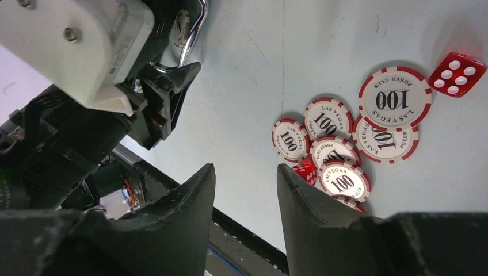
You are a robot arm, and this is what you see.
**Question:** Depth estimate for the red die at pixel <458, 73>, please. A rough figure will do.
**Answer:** 12 cm.

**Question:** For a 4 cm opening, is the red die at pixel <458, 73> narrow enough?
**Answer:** Yes.

